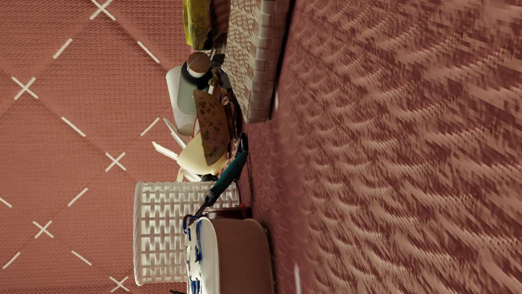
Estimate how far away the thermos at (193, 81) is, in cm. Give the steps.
Edge pixels: (203, 52), (182, 112)
True span across the line of sight ≈ 12.5 cm
Span in the image = sqrt((203 - 182)^2 + (112 - 52)^2) = 64 px
Focal length ≈ 470 px
Distance = focal length * true span / span in the image = 470 * 12.5 / 64 = 91.8 cm
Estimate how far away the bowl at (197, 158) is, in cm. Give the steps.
Edge pixels: (187, 143), (225, 167)
True span across the line of sight ≈ 9.3 cm
Span in the image = sqrt((225 - 187)^2 + (167 - 143)^2) = 45 px
Distance = focal length * true span / span in the image = 470 * 9.3 / 45 = 97.1 cm
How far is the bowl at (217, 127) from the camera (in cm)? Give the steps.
Edge pixels: (196, 89), (210, 165)
True span across the line of sight ≈ 14.0 cm
Span in the image = sqrt((210 - 196)^2 + (165 - 89)^2) = 77 px
Distance = focal length * true span / span in the image = 470 * 14.0 / 77 = 85.5 cm
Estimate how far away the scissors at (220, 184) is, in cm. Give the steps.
Edge pixels: (247, 151), (187, 225)
True span across the line of sight ≈ 14.6 cm
Span in the image = sqrt((247 - 187)^2 + (225 - 151)^2) = 95 px
Distance = focal length * true span / span in the image = 470 * 14.6 / 95 = 72.2 cm
